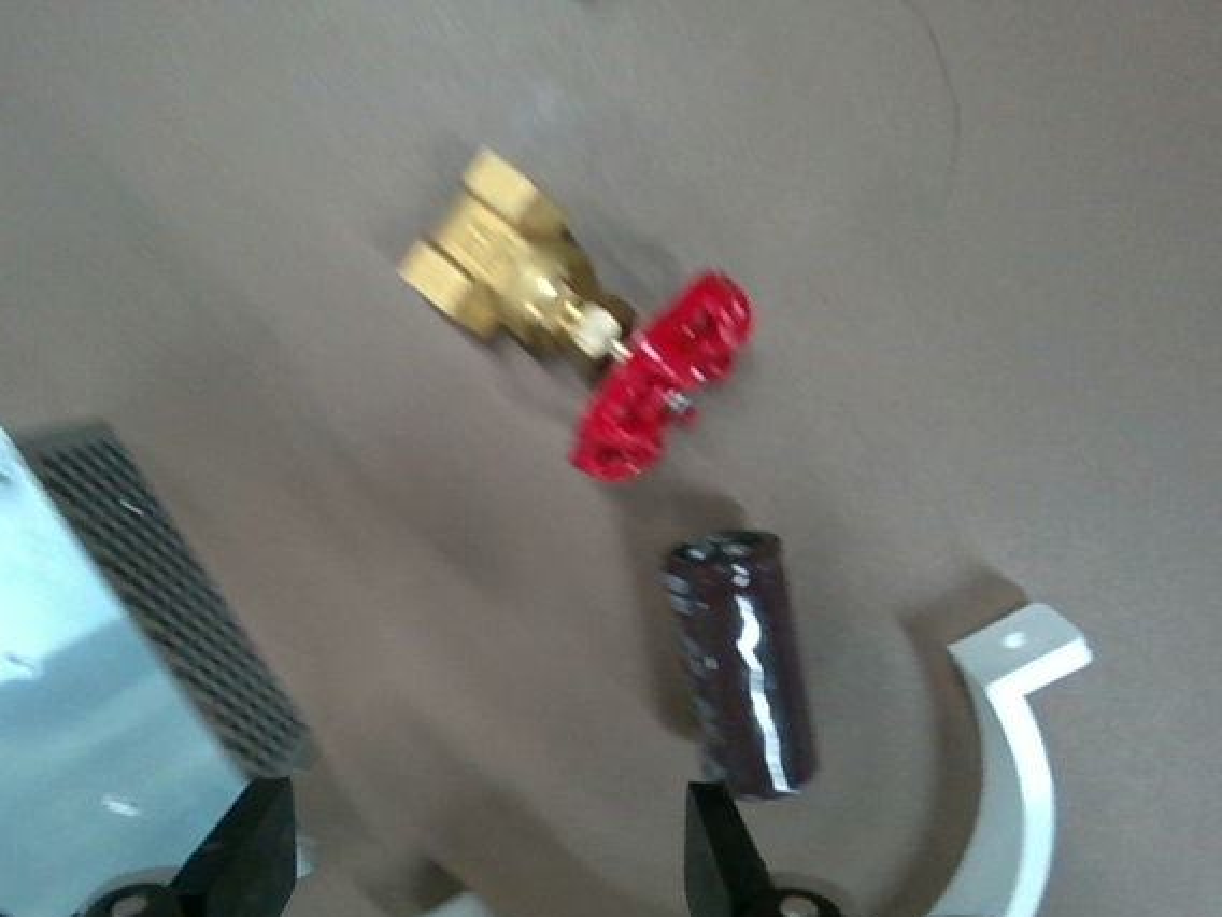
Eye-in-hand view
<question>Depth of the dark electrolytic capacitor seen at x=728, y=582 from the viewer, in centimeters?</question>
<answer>About 19.6 cm.</answer>
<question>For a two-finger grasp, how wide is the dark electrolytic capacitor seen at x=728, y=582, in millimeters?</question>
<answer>Close to 26 mm.</answer>
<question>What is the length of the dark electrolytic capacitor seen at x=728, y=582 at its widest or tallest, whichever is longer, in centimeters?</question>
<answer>It measures roughly 6.6 cm.</answer>
